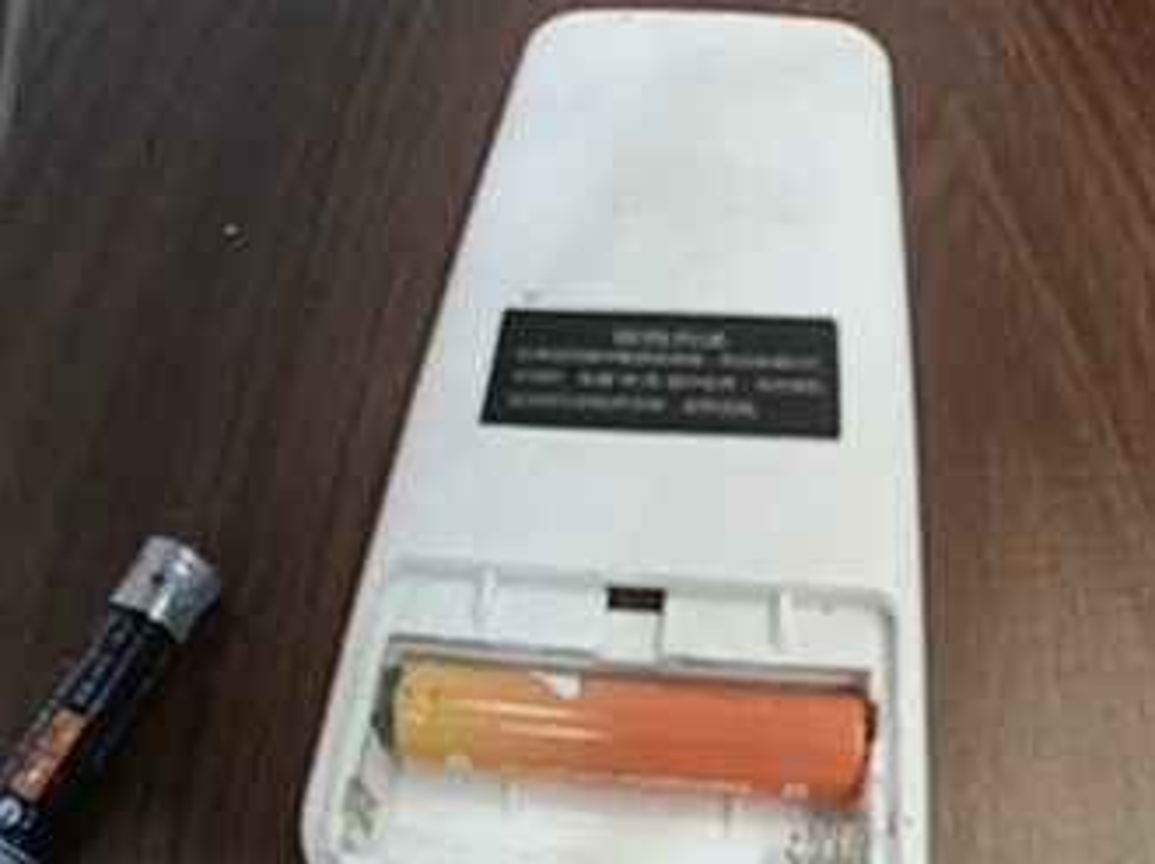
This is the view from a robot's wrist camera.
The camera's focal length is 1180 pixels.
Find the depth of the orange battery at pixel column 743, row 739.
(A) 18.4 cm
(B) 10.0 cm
B
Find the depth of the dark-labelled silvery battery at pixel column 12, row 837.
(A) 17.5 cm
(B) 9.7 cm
B
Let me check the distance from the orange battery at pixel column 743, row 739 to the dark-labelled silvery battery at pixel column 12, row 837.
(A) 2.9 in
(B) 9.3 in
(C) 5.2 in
A
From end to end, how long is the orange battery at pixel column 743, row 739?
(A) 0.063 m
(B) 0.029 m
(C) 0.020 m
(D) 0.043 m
D
